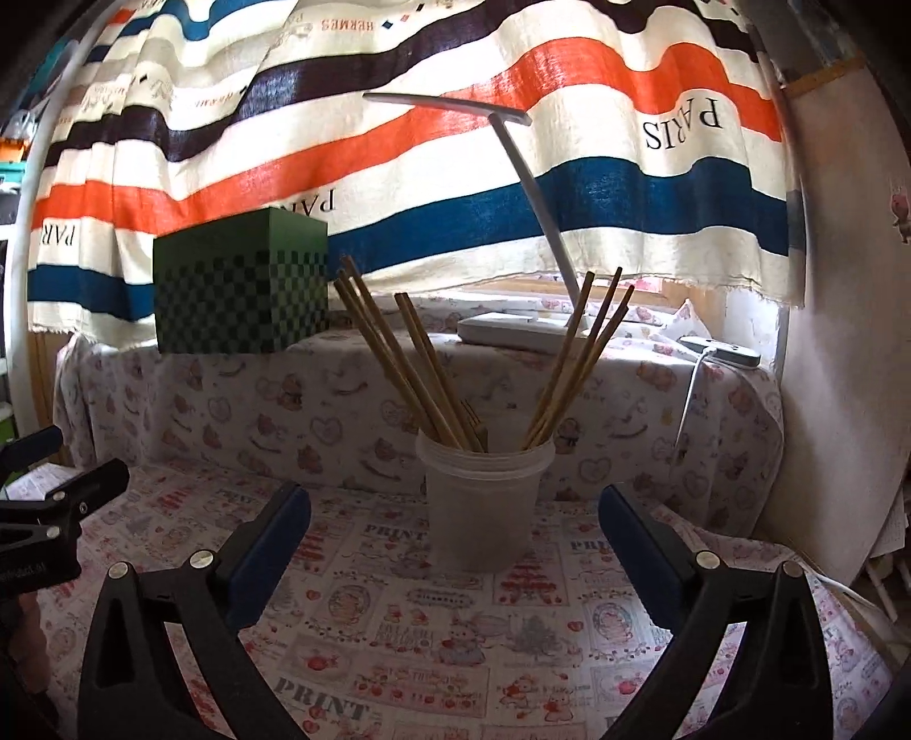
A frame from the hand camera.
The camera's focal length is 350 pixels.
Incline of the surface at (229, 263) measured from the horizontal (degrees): 86 degrees
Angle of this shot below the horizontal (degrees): 12 degrees
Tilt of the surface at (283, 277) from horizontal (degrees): 89 degrees
